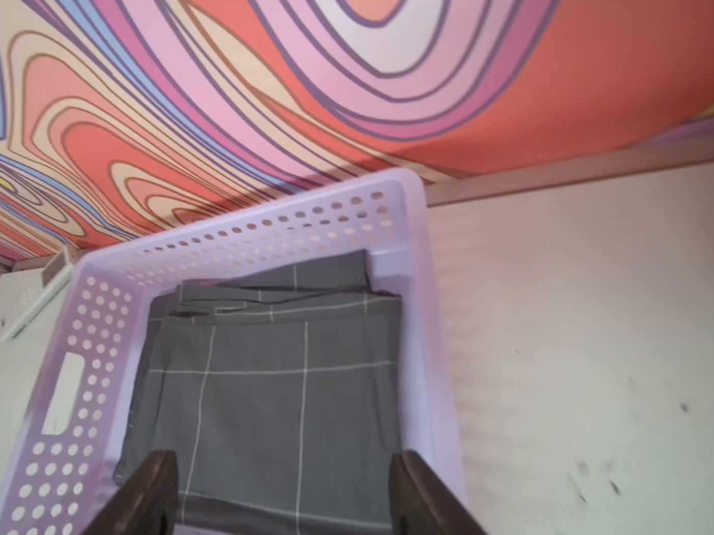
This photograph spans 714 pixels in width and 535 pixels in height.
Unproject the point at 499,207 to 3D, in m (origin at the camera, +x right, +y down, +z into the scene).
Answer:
(0.109, -0.044, 0.303)

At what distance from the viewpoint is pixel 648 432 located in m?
0.221

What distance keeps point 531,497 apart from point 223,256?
0.282 m

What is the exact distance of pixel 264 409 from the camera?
0.264 meters

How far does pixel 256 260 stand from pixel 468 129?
0.211 meters

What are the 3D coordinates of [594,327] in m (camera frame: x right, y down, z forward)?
(0.146, 0.036, 0.249)

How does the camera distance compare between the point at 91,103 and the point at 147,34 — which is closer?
the point at 147,34

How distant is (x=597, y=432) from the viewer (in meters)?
0.225

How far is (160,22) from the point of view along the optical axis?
0.223 meters

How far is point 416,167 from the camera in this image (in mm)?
332

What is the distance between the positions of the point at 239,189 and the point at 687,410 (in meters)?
0.367

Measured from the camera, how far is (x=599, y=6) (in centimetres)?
23.2

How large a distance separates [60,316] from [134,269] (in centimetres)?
8.0

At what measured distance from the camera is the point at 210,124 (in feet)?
0.954

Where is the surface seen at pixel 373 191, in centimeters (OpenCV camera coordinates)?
(0.9, -5.0, 25.0)

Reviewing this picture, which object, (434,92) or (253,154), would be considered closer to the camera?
(434,92)

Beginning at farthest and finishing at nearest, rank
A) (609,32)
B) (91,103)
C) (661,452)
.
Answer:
(91,103) → (609,32) → (661,452)

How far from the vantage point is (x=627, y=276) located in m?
0.258

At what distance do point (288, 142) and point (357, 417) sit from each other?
0.224m

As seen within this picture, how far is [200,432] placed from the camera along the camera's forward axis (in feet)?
0.888

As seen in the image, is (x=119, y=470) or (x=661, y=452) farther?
(x=119, y=470)

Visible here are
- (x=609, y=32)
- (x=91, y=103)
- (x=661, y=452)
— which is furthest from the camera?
(x=91, y=103)

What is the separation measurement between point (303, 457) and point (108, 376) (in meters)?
0.241
